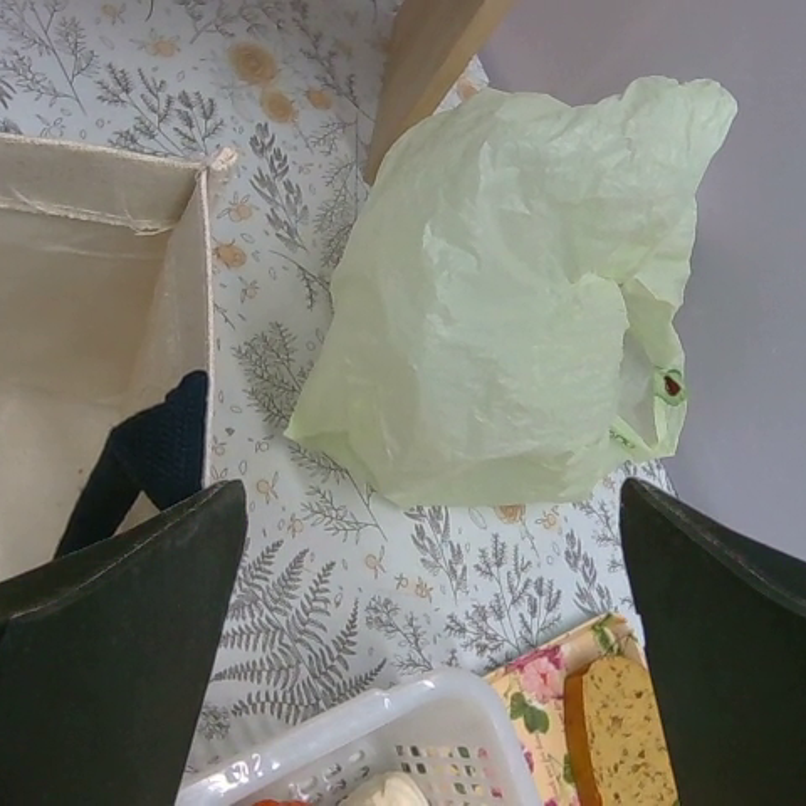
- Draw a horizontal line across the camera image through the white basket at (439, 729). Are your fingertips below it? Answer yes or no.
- No.
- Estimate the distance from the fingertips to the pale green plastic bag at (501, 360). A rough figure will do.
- I'd put it at 17 centimeters.
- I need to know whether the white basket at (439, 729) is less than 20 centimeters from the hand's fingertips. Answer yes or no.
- No.
